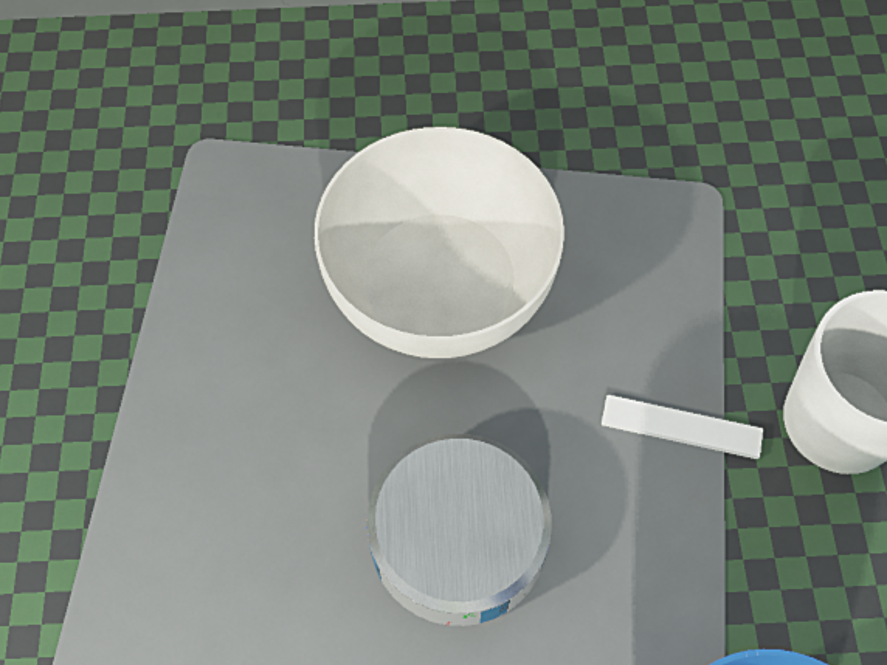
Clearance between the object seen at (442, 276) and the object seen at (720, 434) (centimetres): 5.7
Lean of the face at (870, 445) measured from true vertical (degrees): 4
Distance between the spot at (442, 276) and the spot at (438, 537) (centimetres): 15.2
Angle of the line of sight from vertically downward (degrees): 26
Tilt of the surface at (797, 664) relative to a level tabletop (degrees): 88
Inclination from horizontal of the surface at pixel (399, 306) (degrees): 0
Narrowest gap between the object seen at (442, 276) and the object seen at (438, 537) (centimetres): 3.9
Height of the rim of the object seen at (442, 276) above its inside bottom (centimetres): 5.0
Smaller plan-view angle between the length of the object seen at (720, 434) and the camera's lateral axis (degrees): 13
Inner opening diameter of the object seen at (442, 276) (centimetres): 12.0
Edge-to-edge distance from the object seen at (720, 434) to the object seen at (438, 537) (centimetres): 5.2
